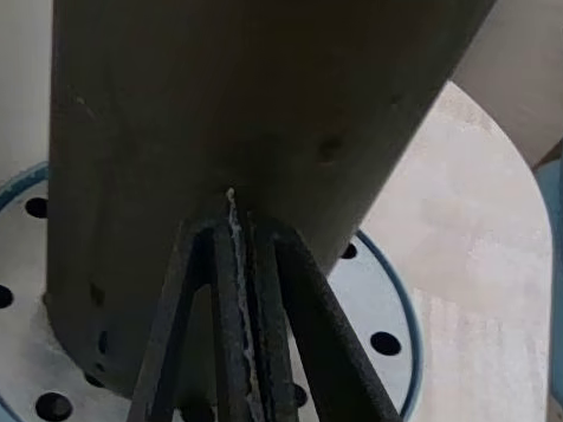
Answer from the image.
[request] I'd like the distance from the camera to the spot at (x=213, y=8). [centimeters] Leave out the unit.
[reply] 9.8
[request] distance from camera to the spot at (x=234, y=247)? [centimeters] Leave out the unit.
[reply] 11.2
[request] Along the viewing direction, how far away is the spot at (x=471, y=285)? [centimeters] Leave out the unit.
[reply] 31.0
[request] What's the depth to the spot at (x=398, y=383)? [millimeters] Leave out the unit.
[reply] 191
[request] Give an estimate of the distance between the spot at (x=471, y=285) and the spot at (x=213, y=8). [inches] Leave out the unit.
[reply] 9.2
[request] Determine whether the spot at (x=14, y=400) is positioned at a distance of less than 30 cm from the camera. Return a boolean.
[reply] true
